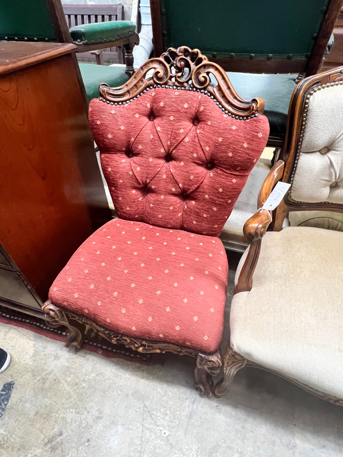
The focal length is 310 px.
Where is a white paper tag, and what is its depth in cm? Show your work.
Pixel: (276, 195)
Opposite edges: (266, 209), (286, 182)
Span in the image = √((286 - 266)² + (209 - 182)²) = 34 px
Real span ≈ 9.7 cm
Depth = focal length × real span / span in the image = 310 × 9.7 / 34 = 88.4 cm
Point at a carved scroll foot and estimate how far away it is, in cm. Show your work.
Pixel: (229, 370)
Opposite edges: (217, 397), (236, 353)
Span in the image = √((236 - 217)² + (397 - 353)²) = 48 px
Real span ≈ 14.4 cm
Depth = focal length × real span / span in the image = 310 × 14.4 / 48 = 93.0 cm
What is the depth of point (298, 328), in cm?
81.9
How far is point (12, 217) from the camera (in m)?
0.933
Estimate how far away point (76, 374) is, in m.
1.153
